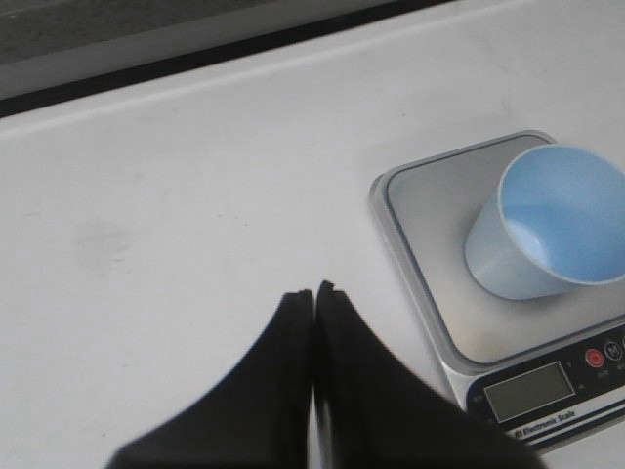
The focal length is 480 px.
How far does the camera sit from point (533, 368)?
30.3cm

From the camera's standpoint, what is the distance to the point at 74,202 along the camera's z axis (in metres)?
0.36

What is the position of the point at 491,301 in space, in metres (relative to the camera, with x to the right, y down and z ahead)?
(0.112, 0.056, 0.303)

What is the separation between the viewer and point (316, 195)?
1.205 feet

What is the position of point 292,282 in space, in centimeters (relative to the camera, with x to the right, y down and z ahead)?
(-1.5, 5.0, 33.9)

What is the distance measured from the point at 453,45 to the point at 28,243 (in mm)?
380

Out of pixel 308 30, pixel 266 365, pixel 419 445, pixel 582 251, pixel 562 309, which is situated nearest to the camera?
pixel 419 445

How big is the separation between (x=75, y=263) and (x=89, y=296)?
27 millimetres

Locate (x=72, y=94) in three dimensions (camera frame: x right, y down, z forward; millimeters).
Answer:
(-197, -97, 396)

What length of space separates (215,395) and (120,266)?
11.61 inches

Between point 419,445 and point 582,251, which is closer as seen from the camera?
point 419,445

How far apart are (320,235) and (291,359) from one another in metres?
0.27

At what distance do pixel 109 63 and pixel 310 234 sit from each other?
0.692 feet

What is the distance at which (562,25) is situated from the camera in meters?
0.44

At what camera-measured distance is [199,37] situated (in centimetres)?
39.3

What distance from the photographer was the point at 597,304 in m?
0.30

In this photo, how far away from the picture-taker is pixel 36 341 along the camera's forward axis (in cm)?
31.6

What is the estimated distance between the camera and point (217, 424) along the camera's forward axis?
62 millimetres

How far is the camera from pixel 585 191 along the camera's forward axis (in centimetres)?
26.0

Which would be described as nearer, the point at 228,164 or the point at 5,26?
the point at 5,26

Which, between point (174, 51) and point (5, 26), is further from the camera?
point (174, 51)

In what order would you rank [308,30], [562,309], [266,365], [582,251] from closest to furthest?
[266,365], [582,251], [562,309], [308,30]

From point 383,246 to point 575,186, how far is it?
13.4cm
